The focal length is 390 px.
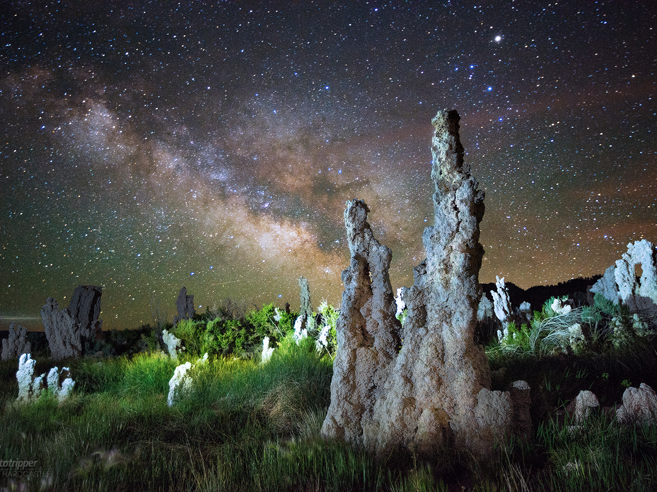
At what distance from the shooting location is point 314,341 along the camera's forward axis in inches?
412

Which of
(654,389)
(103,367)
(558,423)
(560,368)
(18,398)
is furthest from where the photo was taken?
(103,367)

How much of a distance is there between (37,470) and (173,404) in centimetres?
277

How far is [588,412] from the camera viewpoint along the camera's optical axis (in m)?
4.41

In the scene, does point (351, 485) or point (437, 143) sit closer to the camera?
point (351, 485)

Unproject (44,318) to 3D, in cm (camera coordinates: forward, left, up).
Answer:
(1524, 1118, -285)

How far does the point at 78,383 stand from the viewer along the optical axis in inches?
362

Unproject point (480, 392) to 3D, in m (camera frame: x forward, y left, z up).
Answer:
(4.22, -1.62, -1.56)

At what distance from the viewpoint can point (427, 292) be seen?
495 cm

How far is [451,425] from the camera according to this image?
437 centimetres

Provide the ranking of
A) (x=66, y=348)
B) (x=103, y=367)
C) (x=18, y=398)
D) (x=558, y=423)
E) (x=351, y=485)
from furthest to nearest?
(x=66, y=348)
(x=103, y=367)
(x=18, y=398)
(x=558, y=423)
(x=351, y=485)

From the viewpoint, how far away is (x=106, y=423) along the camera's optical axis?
5.82 meters

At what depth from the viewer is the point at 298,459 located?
4.24 m

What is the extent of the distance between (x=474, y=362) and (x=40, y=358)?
14965mm

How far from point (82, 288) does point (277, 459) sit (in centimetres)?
1579

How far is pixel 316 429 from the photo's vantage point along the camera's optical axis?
5.37 m

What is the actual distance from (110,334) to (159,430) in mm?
14388

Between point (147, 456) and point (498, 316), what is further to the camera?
point (498, 316)

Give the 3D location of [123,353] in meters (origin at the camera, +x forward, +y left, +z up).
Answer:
(15.34, 8.07, -4.24)

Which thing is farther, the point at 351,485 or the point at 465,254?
the point at 465,254

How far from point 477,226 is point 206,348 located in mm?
10151

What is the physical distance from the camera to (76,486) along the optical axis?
13.1ft

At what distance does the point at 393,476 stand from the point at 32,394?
8.27m
